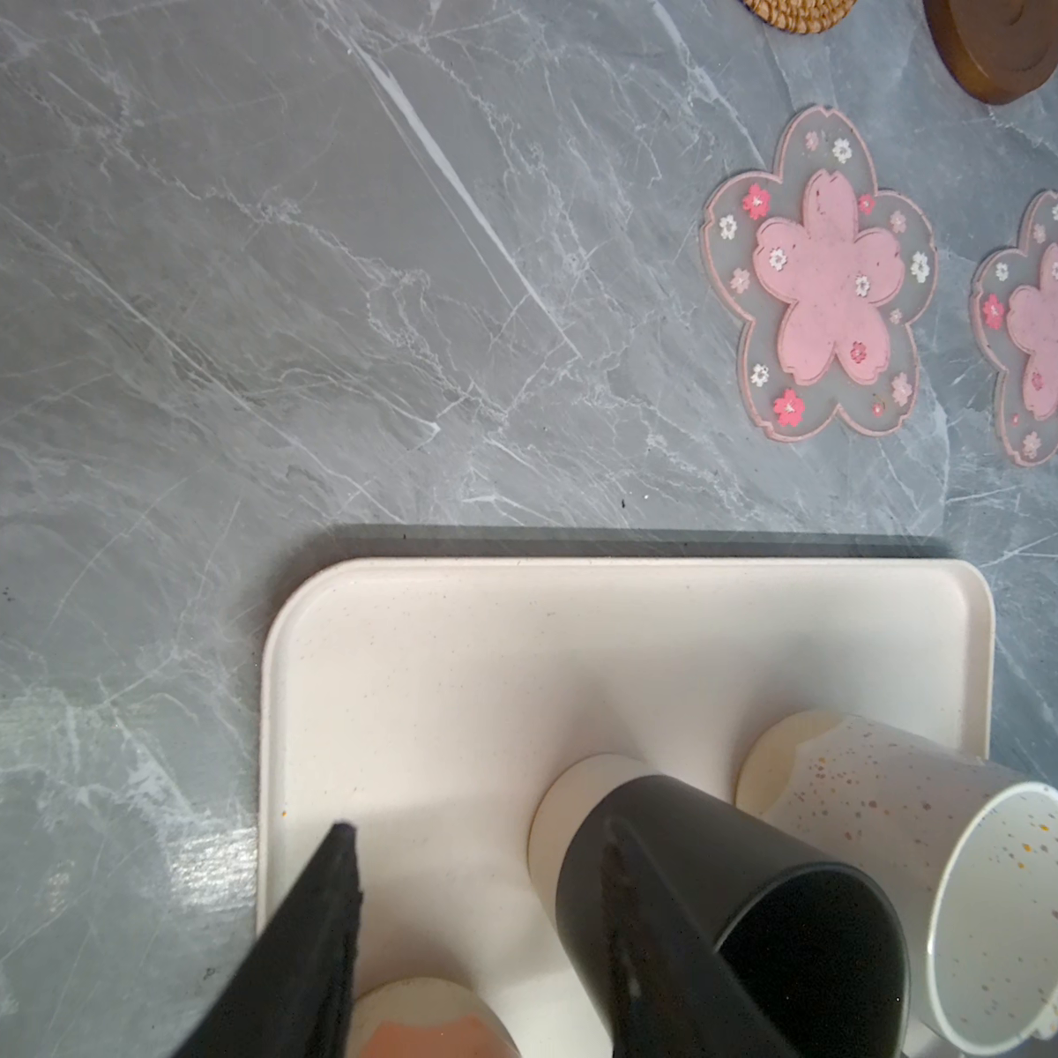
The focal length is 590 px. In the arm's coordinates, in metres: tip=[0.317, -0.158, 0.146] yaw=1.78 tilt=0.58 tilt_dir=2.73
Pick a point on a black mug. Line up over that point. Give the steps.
Black mug: at (793, 916)
Going straight down, the gripper lands at: (347, 668)
Error right in the picture ≈ 0.142 m
Error up in the picture ≈ -0.079 m
Picture right, in the arm's axes = (cos(yaw), sin(yaw)) = (cos(1.78), sin(1.78)) = (-0.208, 0.978)
Picture up, in the arm's axes = (-sin(yaw), cos(yaw)) = (-0.978, -0.208)
Move = error right * picture right + error up * picture up = 0.142 * (-0.208, 0.978) + (-0.079) * (-0.978, -0.208) = (0.048, 0.155) m
Goal = tip + move = (0.317, -0.158) + (0.048, 0.155) = (0.365, -0.003) m
Distance to move = sqrt(0.048^2 + 0.155^2) = 0.162 m
Lined up already (within 0.02 m)? 0.162 >= 0.02, so no
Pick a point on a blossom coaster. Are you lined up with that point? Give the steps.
Blossom coaster: at (815, 244)
Going straight down, the gripper lands at: (347, 668)
Error right in the picture ≈ 0.229 m
Error up in the picture ≈ 0.176 m
Picture right, in the arm's axes = (cos(yaw), sin(yaw)) = (cos(1.78), sin(1.78)) = (-0.208, 0.978)
Picture up, in the arm's axes = (-sin(yaw), cos(yaw)) = (-0.978, -0.208)
Move = error right * picture right + error up * picture up = 0.229 * (-0.208, 0.978) + 0.176 * (-0.978, -0.208) = (-0.220, 0.187) m
Goal = tip + move = (0.317, -0.158) + (-0.220, 0.187) = (0.097, 0.029) m
Distance to move = sqrt((-0.220)^2 + 0.187^2) = 0.289 m
Lined up (within 0.02 m)? 0.289 >= 0.02, so no
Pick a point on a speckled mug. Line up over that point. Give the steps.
Speckled mug: at (963, 835)
Going straight down, the gripper lands at: (347, 668)
Error right in the picture ≈ 0.184 m
Error up in the picture ≈ -0.047 m
Picture right, in the arm's axes = (cos(yaw), sin(yaw)) = (cos(1.78), sin(1.78)) = (-0.208, 0.978)
Picture up, in the arm's axes = (-sin(yaw), cos(yaw)) = (-0.978, -0.208)
Move = error right * picture right + error up * picture up = 0.184 * (-0.208, 0.978) + (-0.047) * (-0.978, -0.208) = (0.008, 0.190) m
Goal = tip + move = (0.317, -0.158) + (0.008, 0.190) = (0.325, 0.032) m
Distance to move = sqrt(0.008^2 + 0.190^2) = 0.190 m
Lined up already (within 0.02 m)? 0.190 >= 0.02, so no
